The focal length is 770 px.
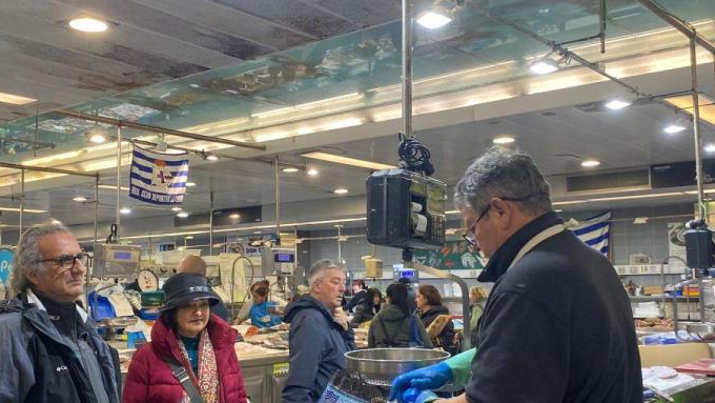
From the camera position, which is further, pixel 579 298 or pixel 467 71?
pixel 467 71

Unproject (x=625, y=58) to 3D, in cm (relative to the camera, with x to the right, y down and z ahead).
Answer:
(274, -147, 816)

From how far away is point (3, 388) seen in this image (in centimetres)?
245

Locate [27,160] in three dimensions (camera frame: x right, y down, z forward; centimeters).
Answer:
(-598, -75, 1361)

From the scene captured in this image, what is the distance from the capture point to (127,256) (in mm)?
7193

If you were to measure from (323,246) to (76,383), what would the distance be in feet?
66.7

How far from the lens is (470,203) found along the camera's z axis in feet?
7.14

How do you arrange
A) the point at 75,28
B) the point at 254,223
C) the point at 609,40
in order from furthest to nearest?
the point at 254,223
the point at 609,40
the point at 75,28

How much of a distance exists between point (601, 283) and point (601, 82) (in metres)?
6.84

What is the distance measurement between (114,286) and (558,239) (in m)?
7.04

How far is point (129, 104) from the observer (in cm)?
960

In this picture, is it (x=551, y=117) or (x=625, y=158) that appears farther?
(x=625, y=158)

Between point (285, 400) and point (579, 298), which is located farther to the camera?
point (285, 400)

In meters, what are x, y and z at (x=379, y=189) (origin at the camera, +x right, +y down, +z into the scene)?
(0.07, -0.04, 2.42)

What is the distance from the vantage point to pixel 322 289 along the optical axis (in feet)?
14.1

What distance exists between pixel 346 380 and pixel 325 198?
15.6 metres

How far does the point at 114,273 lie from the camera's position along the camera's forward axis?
7.02 meters

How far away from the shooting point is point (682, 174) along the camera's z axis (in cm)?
1290

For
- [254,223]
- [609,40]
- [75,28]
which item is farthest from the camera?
[254,223]

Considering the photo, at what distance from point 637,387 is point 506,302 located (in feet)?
1.61

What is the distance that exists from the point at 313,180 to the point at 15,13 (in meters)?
9.72

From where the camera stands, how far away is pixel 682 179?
12895 mm

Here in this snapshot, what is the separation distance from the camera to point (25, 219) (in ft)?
67.3
